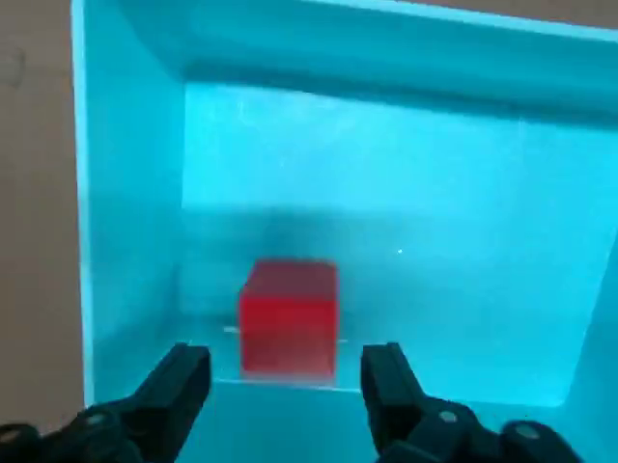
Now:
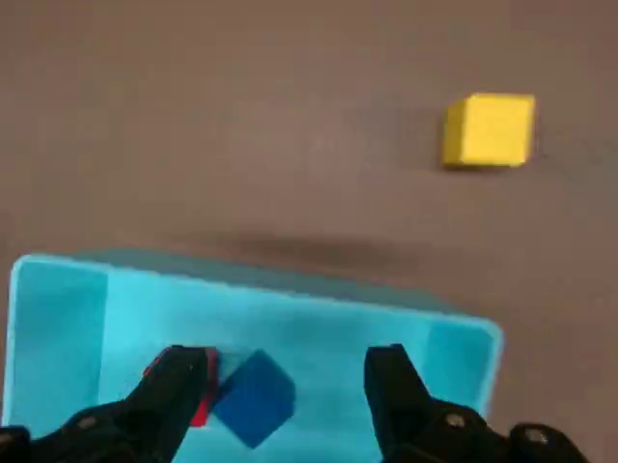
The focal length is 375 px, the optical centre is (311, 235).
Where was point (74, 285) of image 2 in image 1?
[155, 97]
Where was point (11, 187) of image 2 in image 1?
out of view
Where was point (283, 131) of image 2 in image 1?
out of view
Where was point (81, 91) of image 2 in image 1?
out of view
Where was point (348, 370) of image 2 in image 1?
[520, 232]
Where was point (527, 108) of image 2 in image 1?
out of view
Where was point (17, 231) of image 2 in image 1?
[46, 45]
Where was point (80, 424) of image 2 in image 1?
on the gripper
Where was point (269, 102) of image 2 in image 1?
out of view
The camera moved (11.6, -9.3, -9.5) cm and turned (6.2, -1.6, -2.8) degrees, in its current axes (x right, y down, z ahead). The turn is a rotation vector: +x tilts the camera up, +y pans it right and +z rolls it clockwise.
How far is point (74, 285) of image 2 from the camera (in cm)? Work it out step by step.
In image 1: (155, 97)
Lens distortion: small
With the camera's turn undone = (155, 97) rotated by (-6.2, 1.6, 2.8) degrees = (178, 136)
Parallax in y = 136 - 285 = -149 px
Pixels from centre = 136 - 235 = -99 px
Depth = (focal length * move down - pixels from centre * move ahead) / parallax = (375 * (-9.3) - (-99) * (-9.5)) / (-149) = (-3487.5 - 940.5) / (-149) = -4428 / (-149) = 29.7 cm
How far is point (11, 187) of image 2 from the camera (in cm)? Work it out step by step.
In image 1: out of view, so can't triangulate
Estimated depth ≈ 32.6 cm
